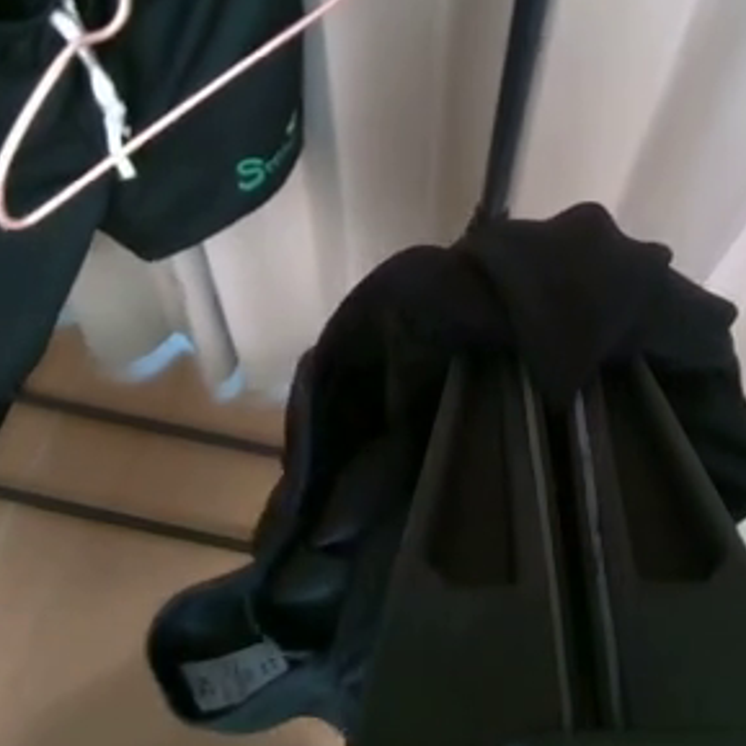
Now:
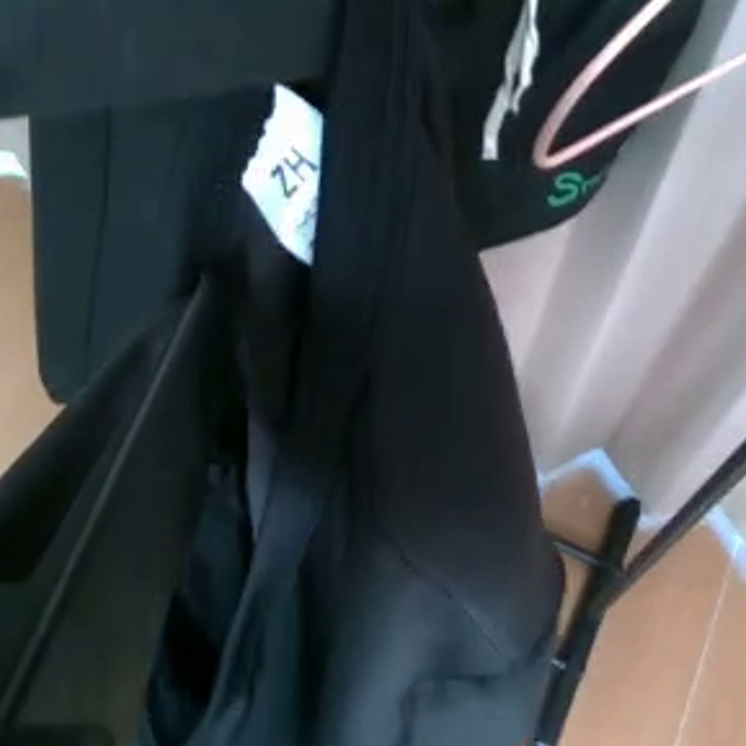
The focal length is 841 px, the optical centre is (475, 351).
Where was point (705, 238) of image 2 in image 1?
[413, 184]
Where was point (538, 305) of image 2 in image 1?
[306, 270]
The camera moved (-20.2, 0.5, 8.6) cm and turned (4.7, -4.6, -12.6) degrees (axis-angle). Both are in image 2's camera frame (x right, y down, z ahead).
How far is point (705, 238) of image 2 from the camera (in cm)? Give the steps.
Same point in image 1: (413, 184)
Lens distortion: small
Without the rotation = (413, 184) rotated by (-4.7, 4.6, 12.6) degrees = (510, 252)
Parallax in x = 510 - 705 = -195 px
Pixels from centre = 510 - 475 = 35 px
Depth = (focal length * move right - pixels from centre * move ahead) / parallax = (841 * (-20.2) - 35 * 8.6) / (-195) = (-16988.2 - 301) / (-195) = -17289.2 / (-195) = 88.7 cm
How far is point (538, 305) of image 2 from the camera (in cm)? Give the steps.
Same point in image 1: (306, 270)
Lens distortion: small
Without the rotation = (306, 270) rotated by (-4.7, 4.6, 12.6) degrees = (389, 312)
Parallax in x = 389 - 538 = -149 px
Pixels from centre = 389 - 475 = -86 px
Depth = (focal length * move right - pixels from centre * move ahead) / parallax = (841 * (-20.2) - (-86) * 8.6) / (-149) = (-16988.2 - (-739.6)) / (-149) = -16248.6 / (-149) = 109.1 cm
